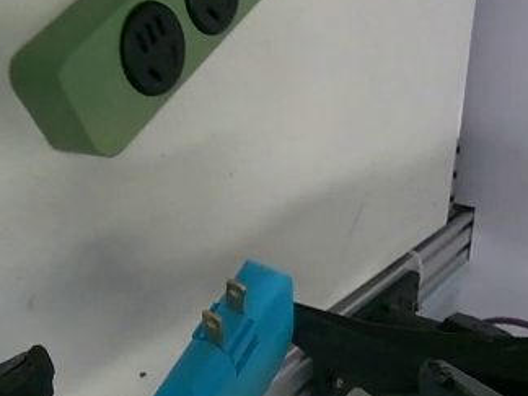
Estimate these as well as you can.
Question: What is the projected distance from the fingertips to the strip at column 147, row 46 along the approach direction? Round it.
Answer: roughly 16 cm

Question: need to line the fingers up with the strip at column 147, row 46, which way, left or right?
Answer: left

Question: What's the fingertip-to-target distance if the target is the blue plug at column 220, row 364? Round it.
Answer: roughly 5 cm

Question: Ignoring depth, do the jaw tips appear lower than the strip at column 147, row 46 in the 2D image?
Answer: yes

